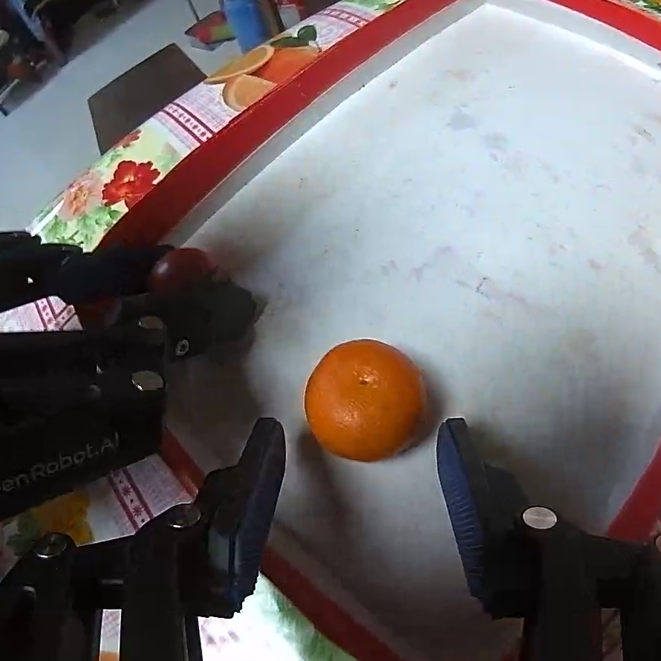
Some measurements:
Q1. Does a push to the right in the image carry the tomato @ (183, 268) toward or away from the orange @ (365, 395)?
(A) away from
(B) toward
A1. B

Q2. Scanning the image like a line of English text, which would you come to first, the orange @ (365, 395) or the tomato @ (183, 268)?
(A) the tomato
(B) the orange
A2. A

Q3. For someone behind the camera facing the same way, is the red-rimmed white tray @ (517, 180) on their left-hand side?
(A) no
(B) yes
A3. A

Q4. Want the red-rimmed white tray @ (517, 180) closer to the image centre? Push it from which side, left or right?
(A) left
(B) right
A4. B

